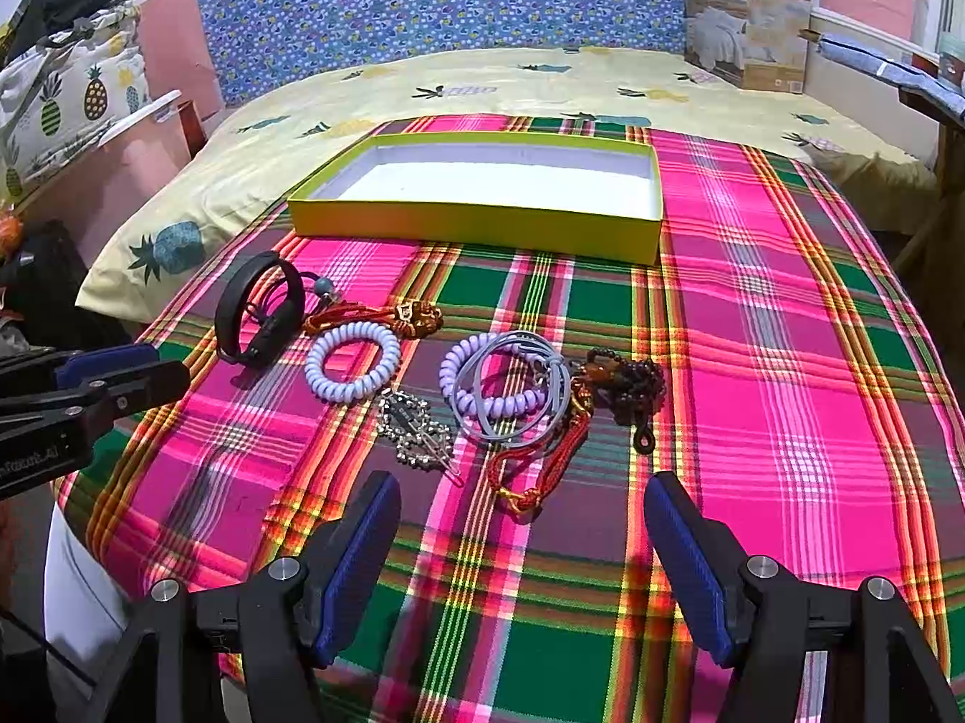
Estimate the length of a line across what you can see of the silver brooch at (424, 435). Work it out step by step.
Real size: about 2.5 cm
Edges: (398, 459), (440, 422)
Apparent size = sqrt((440 - 398)^2 + (459 - 422)^2) = 56 px
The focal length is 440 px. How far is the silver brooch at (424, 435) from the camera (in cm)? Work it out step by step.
Depth = focal length * real size / apparent size = 440 * 2.5 / 56 = 19.6 cm
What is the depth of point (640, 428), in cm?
19.1
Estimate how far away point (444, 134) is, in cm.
38.1
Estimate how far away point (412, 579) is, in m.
0.147
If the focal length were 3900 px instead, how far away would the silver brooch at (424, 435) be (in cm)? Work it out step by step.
Depth = focal length * real size / apparent size = 3900 * 2.5 / 56 = 174.1 cm
